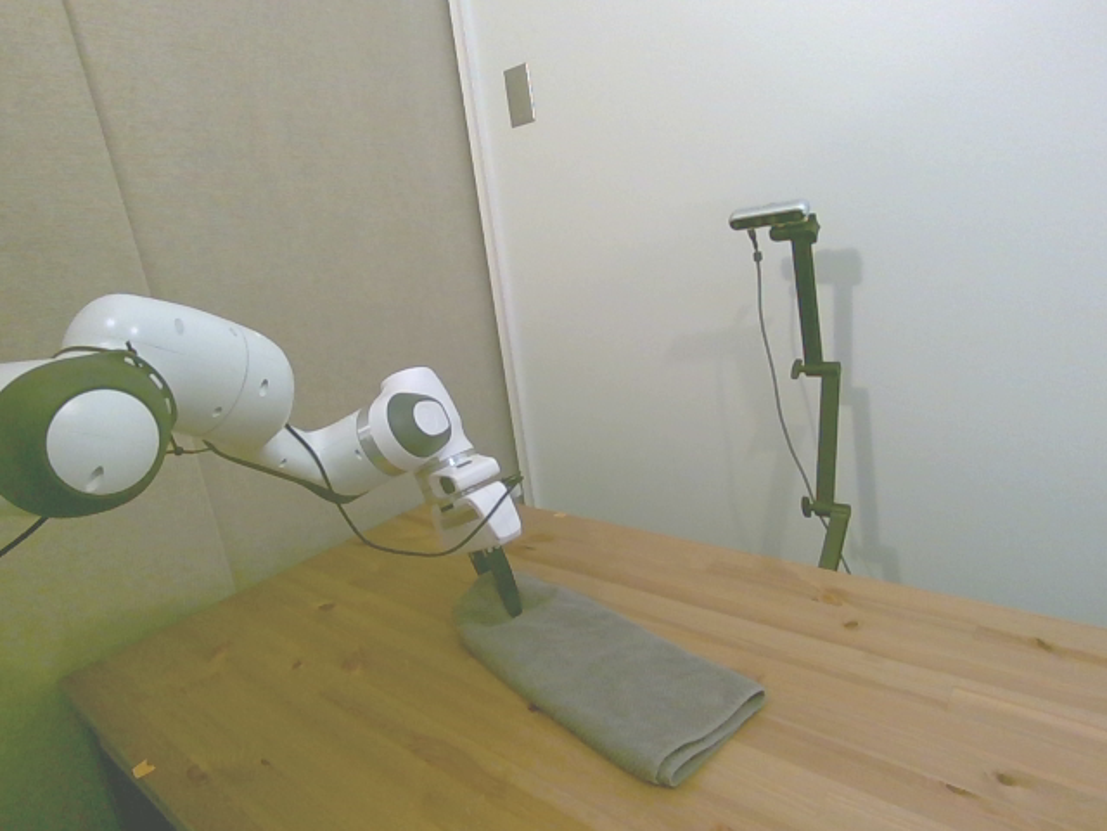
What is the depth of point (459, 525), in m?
0.909
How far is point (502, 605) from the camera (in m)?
0.916
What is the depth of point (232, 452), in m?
0.677
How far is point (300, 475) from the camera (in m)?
0.791
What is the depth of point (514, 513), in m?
0.838
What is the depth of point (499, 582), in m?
0.885
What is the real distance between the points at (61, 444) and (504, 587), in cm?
56.5
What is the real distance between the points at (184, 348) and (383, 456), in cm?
28.9
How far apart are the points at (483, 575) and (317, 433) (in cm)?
28.7
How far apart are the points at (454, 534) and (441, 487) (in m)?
0.101
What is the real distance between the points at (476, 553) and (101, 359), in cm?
54.5
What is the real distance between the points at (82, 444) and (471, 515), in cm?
49.7
